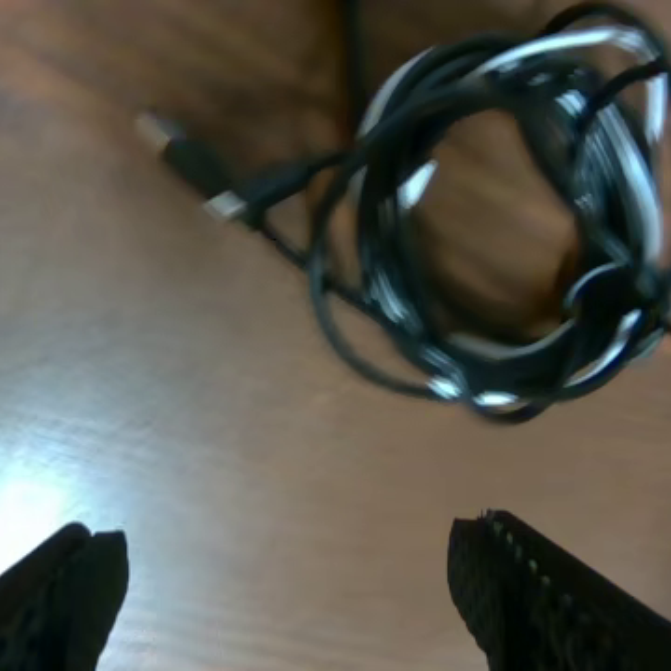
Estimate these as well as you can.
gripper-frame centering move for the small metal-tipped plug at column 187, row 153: 0.03 m to the left, 0.04 m up
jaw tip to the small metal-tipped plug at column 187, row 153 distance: 0.12 m
